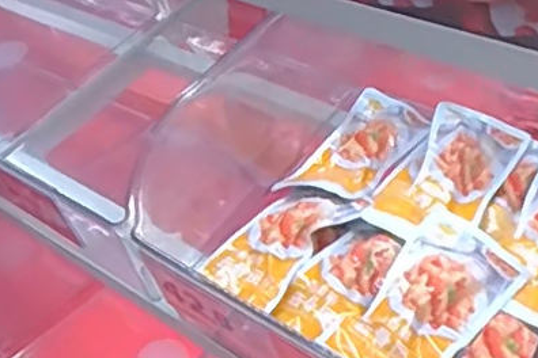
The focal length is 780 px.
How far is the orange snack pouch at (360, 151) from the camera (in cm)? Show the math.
Opposite edges: (372, 88), (277, 190)
True span ≈ 10.8 cm
Span in pixels = √((372 − 277)² + (190 − 88)²) = 139 px
Distance from the camera = focal length × true span / span in pixels = 780 × 10.8 / 139 = 60.6 cm
